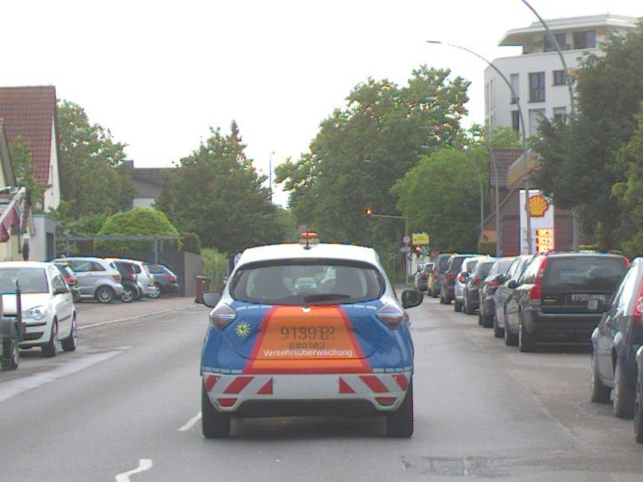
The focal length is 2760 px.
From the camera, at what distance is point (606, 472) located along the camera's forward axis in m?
17.5

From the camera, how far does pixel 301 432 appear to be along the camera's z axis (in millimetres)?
21479

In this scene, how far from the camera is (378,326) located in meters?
21.3

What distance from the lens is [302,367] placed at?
21.1m

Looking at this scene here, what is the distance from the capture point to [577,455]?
63.0 feet

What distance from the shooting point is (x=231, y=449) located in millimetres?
19872

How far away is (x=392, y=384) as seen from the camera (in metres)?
21.2

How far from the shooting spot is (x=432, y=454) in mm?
19020

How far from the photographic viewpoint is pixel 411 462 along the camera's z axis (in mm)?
18722
